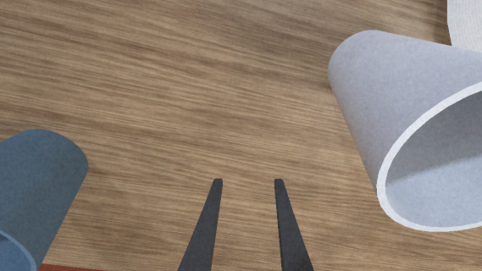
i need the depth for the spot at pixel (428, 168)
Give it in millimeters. Looks like 127 millimeters.
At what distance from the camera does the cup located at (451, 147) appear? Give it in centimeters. 12.6 centimeters.
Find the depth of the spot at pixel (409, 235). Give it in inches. Roughly 10.9 inches.
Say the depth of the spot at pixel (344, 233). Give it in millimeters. Its depth is about 276 millimeters.
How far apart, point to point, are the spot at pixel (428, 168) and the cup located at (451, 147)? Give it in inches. It comes to 0.6 inches.
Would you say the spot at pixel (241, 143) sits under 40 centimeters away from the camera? Yes
